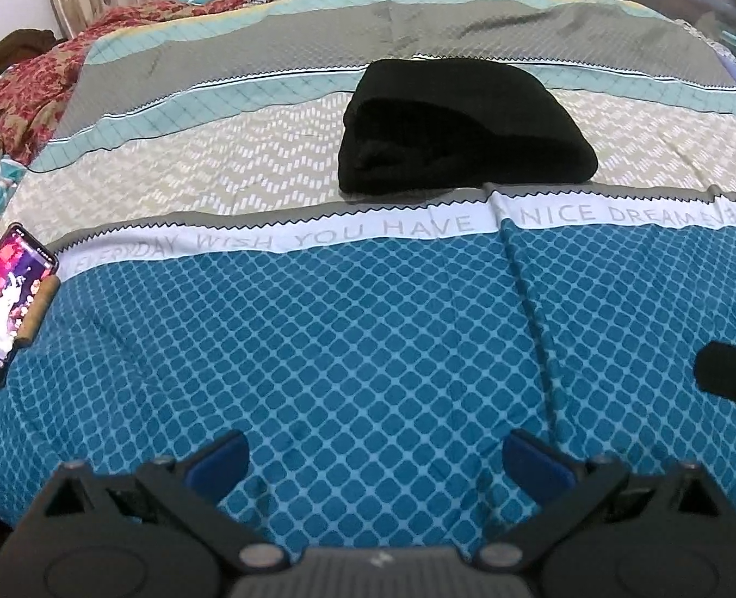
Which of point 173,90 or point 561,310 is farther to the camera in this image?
point 173,90

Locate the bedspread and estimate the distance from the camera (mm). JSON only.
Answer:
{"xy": [370, 319], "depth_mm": 241}

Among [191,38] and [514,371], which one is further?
[191,38]

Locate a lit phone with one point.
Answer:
(0, 301)

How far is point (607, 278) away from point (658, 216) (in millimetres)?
110

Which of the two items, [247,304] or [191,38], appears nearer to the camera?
[247,304]

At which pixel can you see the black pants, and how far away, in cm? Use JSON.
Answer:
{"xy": [458, 128], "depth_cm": 28.9}

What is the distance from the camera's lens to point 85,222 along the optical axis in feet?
1.256

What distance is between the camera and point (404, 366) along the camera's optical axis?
216 millimetres

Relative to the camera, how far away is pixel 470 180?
1.042 feet

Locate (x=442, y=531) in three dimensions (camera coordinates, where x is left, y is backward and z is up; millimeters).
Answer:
(-33, -157, -104)

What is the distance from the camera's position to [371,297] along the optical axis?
0.824 feet

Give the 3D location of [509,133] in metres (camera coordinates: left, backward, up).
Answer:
(-0.109, -0.284, 0.132)

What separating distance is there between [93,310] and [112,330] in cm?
3.8

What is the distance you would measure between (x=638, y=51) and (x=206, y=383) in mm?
812

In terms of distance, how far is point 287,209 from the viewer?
1.113 feet

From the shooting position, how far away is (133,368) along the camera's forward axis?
23.4 cm

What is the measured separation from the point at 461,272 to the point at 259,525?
19.3 centimetres

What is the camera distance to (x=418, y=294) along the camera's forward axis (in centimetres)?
24.9

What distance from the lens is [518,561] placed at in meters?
0.053
